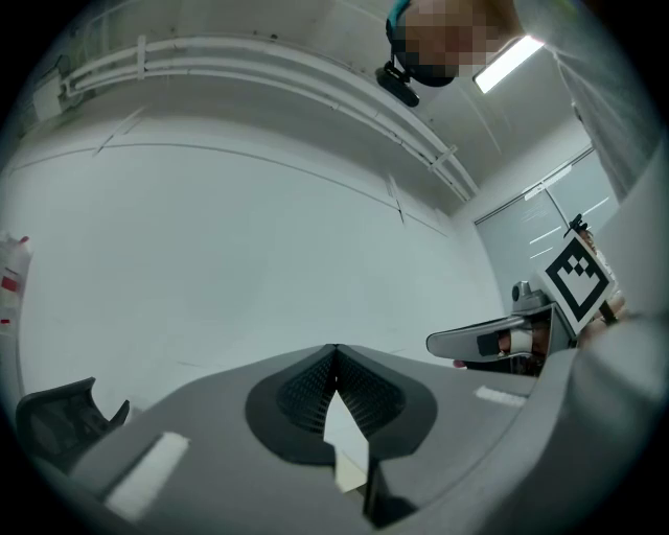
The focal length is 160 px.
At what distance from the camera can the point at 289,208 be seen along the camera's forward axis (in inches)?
30.63

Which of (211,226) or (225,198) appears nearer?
(211,226)

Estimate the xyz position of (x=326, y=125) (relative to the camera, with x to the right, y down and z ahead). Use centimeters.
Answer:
(-8.7, -154.0, 134.0)

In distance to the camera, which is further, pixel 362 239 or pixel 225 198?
pixel 362 239

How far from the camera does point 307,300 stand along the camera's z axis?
0.642 m

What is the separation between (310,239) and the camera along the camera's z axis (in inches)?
30.07

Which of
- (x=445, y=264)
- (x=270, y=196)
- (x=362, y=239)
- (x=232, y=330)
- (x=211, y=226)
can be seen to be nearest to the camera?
(x=232, y=330)

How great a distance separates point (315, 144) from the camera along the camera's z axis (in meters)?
1.172

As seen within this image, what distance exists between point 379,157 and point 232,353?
2.242 meters

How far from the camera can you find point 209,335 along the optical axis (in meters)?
0.435

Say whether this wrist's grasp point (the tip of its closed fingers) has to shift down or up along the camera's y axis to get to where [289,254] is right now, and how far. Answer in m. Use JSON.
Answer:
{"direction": "up", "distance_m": 0.121}

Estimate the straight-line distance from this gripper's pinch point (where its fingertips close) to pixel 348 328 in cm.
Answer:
60.2

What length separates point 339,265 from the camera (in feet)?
2.549

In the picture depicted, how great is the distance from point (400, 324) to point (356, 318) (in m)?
0.289

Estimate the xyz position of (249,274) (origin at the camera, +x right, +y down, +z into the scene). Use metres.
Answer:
(-0.337, 0.019, 0.577)

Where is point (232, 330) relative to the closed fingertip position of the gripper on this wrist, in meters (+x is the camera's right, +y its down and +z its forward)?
(-0.367, 0.162, 0.368)

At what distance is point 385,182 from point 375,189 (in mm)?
273

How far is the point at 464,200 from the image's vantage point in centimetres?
159.6

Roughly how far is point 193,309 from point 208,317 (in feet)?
0.201

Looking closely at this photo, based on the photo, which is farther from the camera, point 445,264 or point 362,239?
point 445,264

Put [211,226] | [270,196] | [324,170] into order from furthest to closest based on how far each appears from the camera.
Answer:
[324,170] > [270,196] > [211,226]

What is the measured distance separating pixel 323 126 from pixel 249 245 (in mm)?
1616

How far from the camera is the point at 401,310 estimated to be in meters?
0.846

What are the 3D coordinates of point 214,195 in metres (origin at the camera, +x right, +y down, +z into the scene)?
(-0.584, -0.359, 0.618)

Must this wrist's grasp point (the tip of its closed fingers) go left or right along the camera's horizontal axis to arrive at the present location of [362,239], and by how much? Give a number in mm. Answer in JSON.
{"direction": "right", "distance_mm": 155}

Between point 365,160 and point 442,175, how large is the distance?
842 mm

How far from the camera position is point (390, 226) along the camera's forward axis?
1109mm
